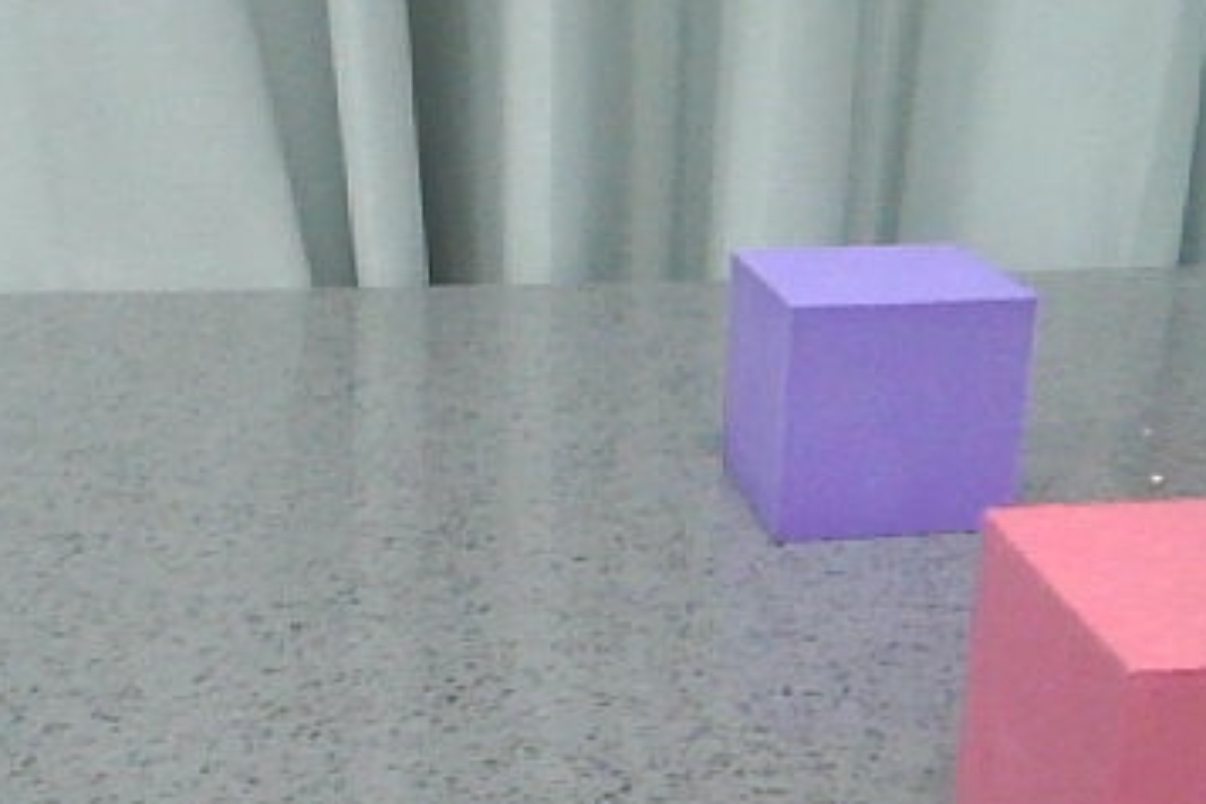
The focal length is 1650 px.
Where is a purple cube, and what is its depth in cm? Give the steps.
Location: (873, 353)
Opposite edges: (727, 393), (1025, 393)
Span in the image = 1025 - 727 = 298 px
Actual span ≈ 7.7 cm
Distance from the camera = focal length × actual span / span in the image = 1650 × 7.7 / 298 = 42.6 cm
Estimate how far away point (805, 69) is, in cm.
63.3
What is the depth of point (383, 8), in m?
0.602
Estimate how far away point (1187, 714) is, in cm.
22.1
